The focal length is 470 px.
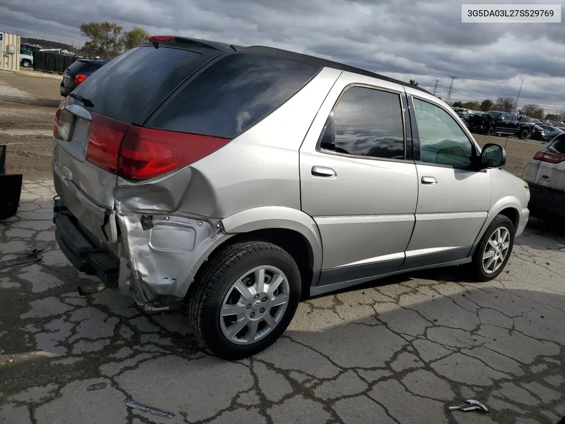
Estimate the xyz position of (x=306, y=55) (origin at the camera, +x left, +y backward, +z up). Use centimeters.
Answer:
(-16, -312, 104)

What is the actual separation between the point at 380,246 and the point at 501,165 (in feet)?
4.90

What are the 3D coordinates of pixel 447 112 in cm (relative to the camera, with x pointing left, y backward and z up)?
(-142, -402, 86)

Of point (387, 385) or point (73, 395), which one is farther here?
point (387, 385)

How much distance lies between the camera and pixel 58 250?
413cm

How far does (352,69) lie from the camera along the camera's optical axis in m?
3.32

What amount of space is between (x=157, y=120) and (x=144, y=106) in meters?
0.16

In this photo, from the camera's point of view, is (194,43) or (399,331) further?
(399,331)

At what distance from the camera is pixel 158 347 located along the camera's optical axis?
9.63 ft

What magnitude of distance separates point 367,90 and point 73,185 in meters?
2.06

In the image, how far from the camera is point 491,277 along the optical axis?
4793 mm

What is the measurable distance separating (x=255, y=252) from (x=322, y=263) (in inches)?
24.4

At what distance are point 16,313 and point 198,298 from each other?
1.40m

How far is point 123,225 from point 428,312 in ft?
8.73

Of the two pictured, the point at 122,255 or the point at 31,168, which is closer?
the point at 122,255

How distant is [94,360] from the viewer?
2.72m

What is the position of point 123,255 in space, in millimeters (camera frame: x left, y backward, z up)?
(844, -2486, -234)

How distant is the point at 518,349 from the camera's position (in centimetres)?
352

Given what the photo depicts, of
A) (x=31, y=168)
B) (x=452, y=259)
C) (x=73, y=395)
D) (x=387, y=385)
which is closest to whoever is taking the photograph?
(x=73, y=395)

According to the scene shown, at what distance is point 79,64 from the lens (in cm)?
1347

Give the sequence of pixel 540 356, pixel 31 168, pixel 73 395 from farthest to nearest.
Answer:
pixel 31 168, pixel 540 356, pixel 73 395

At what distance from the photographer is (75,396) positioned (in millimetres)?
2414

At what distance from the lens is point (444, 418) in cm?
265
